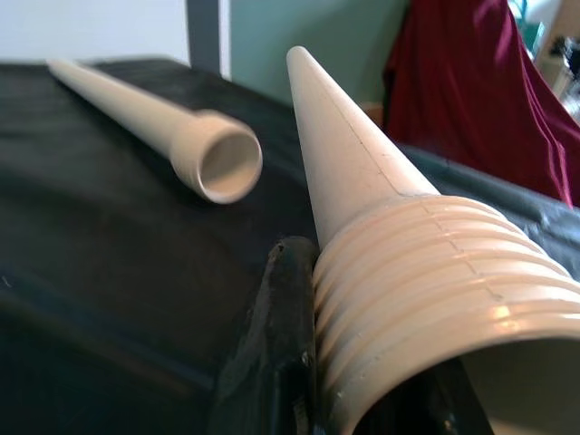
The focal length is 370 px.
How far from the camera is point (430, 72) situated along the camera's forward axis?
34.58 inches

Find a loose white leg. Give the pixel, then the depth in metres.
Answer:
(362, 181), 0.092 metres

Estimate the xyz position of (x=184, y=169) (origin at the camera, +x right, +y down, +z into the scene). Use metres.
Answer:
(-0.060, -0.024, 0.206)

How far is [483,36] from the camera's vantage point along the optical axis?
2.735ft

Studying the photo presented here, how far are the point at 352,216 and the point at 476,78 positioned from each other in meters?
0.917

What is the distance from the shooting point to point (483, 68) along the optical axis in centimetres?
83.5

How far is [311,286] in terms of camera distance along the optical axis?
67mm

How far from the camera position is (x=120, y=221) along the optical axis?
0.625 feet

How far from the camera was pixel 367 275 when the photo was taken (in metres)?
0.063

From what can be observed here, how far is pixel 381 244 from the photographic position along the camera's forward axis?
6.5 cm

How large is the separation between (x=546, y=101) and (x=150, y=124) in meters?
0.940

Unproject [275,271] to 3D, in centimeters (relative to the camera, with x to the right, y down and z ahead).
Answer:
(-0.3, 1.1, 6.9)

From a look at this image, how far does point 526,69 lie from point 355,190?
97.0 cm

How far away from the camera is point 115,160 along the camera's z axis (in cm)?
26.1

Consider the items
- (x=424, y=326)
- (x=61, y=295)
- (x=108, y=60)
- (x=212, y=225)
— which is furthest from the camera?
(x=108, y=60)

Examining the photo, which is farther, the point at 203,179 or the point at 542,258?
the point at 203,179

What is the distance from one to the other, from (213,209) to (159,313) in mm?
85

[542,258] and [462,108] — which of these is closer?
[542,258]
